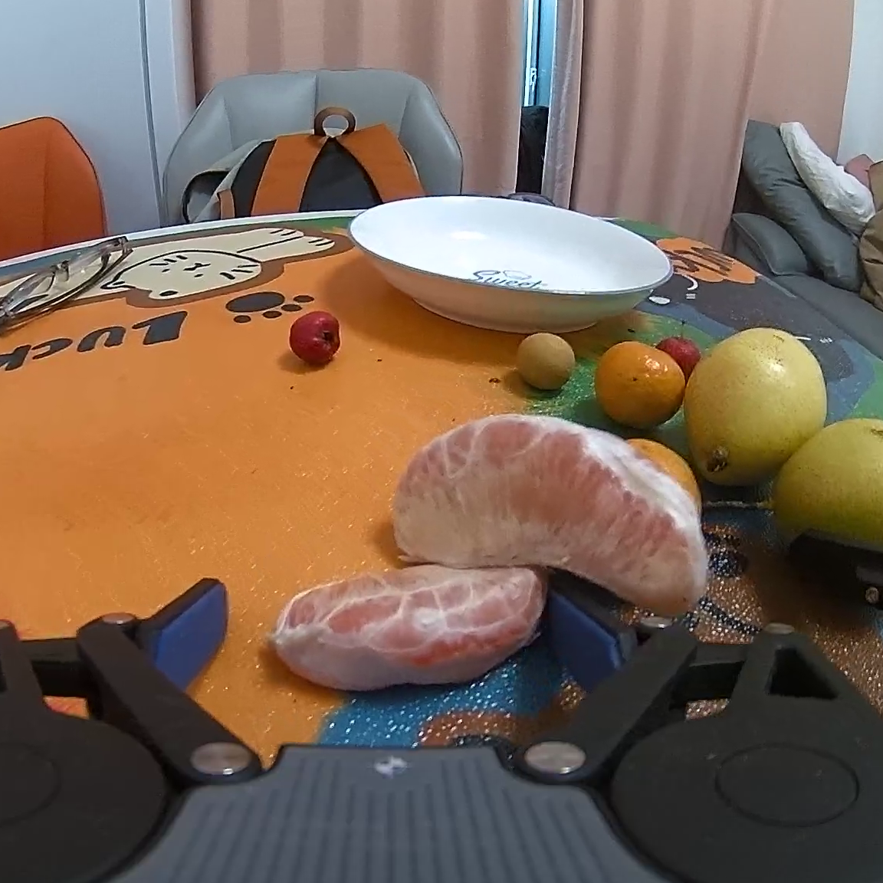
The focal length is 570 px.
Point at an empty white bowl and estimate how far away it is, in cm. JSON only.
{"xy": [509, 264], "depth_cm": 37.6}
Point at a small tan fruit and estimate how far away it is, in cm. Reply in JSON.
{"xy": [545, 359], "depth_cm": 24.3}
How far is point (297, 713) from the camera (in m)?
0.133
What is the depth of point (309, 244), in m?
0.432
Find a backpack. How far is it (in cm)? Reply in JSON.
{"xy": [318, 172], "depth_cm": 73.3}
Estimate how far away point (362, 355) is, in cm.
28.0
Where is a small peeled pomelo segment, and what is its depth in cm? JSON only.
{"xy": [411, 627], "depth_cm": 12.7}
